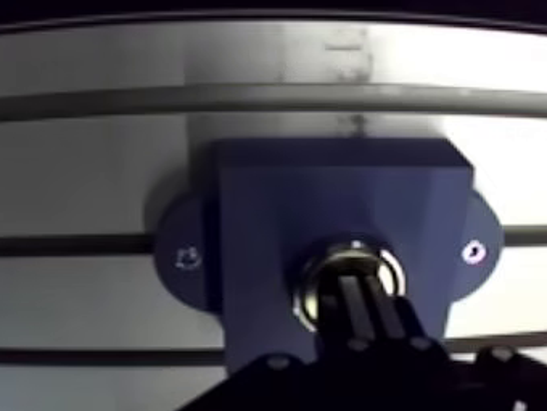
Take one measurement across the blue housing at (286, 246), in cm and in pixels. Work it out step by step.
True span ≈ 11.3 cm
Endpoints: (157, 269), (491, 210)
Apparent span = sqrt((491 - 157)^2 + (269 - 210)^2) = 339 px
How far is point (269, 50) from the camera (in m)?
0.18
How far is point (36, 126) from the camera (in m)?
0.19
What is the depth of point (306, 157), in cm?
17.7
